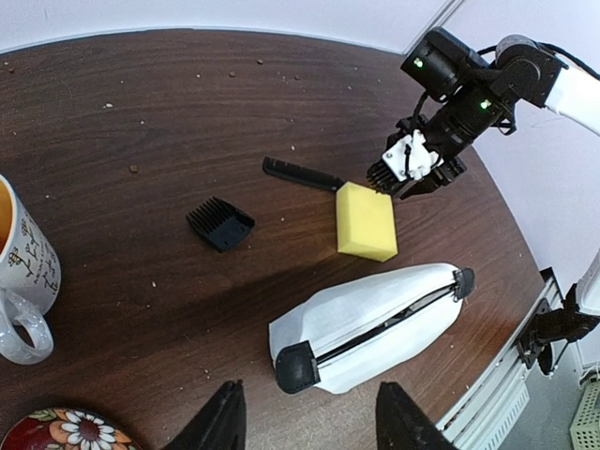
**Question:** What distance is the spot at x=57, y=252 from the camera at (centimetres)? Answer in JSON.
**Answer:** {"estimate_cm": 23.6}

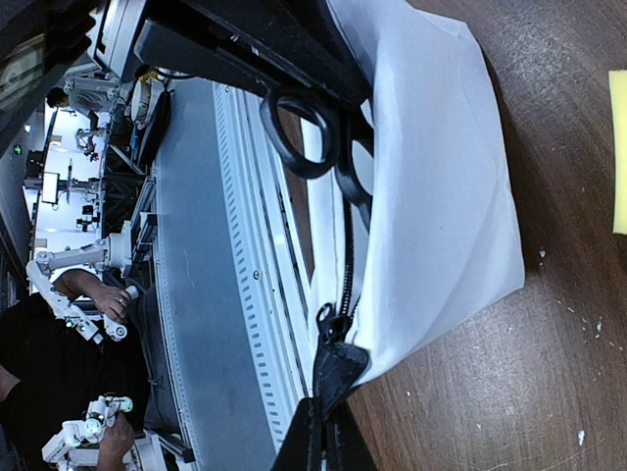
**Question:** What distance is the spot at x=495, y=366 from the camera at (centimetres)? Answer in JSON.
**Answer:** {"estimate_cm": 16.1}

